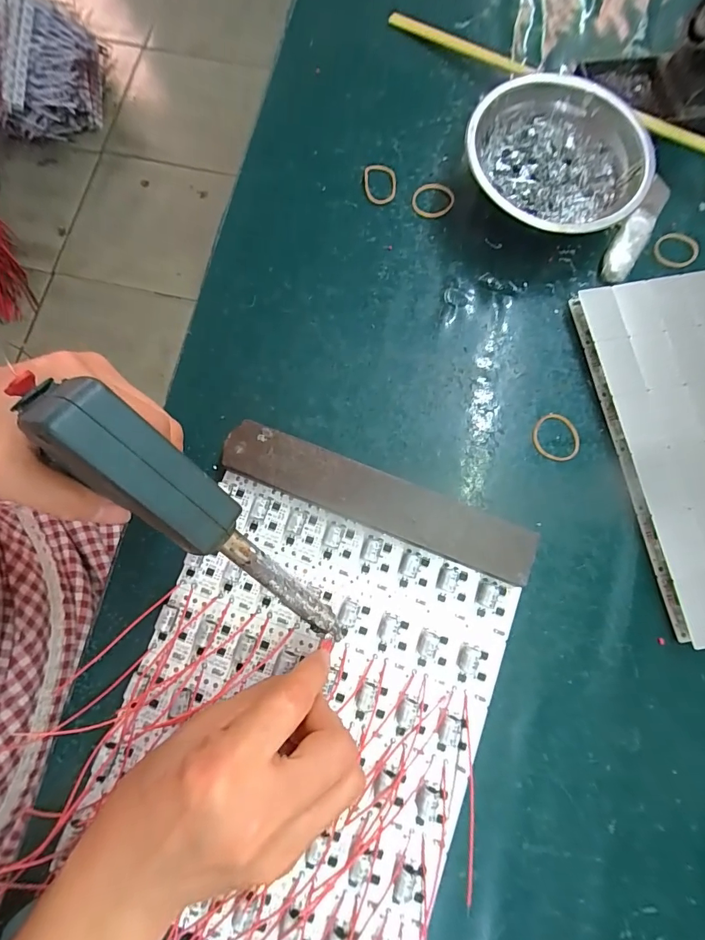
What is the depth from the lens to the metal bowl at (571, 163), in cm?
29.8
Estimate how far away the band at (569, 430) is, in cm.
28.2
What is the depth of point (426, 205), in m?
0.313
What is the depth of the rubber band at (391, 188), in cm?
31.7
